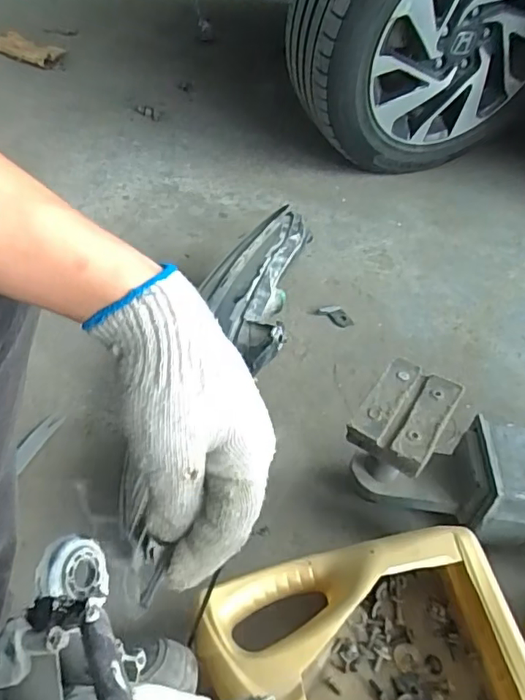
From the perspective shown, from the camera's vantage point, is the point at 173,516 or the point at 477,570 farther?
the point at 477,570

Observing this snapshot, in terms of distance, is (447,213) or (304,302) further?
(447,213)

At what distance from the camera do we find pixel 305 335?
89.4cm

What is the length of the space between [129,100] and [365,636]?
1340mm

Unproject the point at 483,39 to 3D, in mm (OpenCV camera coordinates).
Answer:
(457, -638, 1072)

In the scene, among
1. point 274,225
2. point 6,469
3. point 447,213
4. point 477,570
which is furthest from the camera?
point 447,213

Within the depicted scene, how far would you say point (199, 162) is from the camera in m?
1.242

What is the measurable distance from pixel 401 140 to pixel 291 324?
1.866 feet

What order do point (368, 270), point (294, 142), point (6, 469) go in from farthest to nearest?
point (294, 142) → point (368, 270) → point (6, 469)

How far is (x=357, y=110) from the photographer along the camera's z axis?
1028 millimetres

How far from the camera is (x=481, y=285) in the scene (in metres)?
1.037

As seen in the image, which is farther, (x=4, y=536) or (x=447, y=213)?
(x=447, y=213)

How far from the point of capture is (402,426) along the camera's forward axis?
57.5 centimetres

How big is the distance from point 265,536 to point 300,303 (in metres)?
0.401

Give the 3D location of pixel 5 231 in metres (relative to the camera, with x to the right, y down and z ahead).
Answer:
(-0.115, -0.053, 0.238)

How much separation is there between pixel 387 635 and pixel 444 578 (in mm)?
97

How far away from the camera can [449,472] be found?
0.719 meters

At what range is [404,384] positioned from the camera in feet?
2.009

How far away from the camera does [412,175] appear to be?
1.267 m

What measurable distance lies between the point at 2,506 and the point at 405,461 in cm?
36.0

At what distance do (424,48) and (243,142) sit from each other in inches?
18.70

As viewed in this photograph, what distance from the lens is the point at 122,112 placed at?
136.2 cm

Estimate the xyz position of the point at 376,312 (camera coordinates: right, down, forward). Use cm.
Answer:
(19.9, -6.7, 95.2)
